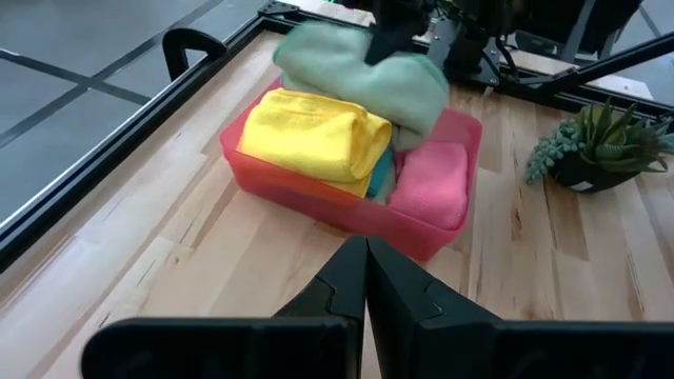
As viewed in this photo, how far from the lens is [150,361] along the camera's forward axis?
34mm

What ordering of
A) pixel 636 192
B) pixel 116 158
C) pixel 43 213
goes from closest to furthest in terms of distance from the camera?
pixel 43 213
pixel 116 158
pixel 636 192

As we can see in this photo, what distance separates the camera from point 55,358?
0.261 meters

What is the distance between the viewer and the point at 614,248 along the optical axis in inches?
15.31

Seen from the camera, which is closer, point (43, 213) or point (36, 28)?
point (43, 213)

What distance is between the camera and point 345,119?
32.1cm

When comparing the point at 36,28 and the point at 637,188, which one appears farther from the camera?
the point at 36,28

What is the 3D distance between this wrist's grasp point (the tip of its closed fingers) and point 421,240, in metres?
0.219

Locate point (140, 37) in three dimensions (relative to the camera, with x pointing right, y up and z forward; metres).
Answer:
(-1.265, 0.990, 2.146)

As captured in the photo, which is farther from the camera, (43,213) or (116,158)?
(116,158)

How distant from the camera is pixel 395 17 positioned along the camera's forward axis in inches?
15.10

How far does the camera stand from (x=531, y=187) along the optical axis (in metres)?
0.438

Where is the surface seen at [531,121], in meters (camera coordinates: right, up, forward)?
(0.301, 0.112, 0.531)

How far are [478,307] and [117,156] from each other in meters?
0.429

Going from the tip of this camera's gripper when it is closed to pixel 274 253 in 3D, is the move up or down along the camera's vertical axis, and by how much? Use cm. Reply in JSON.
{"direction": "down", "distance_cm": 4.1}

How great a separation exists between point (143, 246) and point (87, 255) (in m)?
0.048

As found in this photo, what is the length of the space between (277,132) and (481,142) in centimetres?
30.2

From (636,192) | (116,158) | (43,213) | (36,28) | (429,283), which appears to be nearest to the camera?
(429,283)

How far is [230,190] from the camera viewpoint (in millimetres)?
383

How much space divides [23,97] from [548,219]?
2.280 m

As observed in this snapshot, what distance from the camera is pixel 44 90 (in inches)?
68.14

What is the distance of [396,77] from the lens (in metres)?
0.348

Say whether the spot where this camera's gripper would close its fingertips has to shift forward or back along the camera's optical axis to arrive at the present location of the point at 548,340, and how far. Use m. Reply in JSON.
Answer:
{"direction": "back", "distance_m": 0.075}

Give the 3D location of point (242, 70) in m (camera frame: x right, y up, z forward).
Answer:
(-0.152, 0.193, 0.534)

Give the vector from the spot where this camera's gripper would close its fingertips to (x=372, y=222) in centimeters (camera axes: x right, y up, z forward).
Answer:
(2.1, -0.9, 21.9)

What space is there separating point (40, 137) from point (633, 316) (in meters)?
2.068

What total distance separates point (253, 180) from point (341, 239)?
0.111 m
